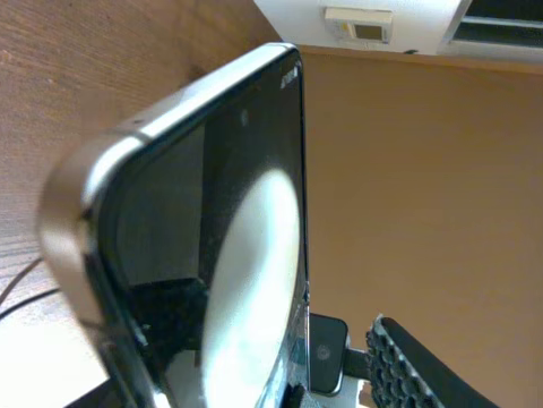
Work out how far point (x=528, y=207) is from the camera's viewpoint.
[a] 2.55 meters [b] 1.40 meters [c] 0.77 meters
[c] 0.77 meters
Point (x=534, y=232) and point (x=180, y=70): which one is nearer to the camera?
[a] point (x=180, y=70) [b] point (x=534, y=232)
[a] point (x=180, y=70)
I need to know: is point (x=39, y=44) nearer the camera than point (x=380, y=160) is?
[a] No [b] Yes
[b] Yes
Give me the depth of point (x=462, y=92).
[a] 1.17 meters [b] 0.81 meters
[b] 0.81 meters
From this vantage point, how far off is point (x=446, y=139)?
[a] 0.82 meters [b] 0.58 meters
[a] 0.82 meters
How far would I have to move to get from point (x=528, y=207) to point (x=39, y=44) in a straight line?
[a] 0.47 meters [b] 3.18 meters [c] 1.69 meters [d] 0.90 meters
[d] 0.90 meters
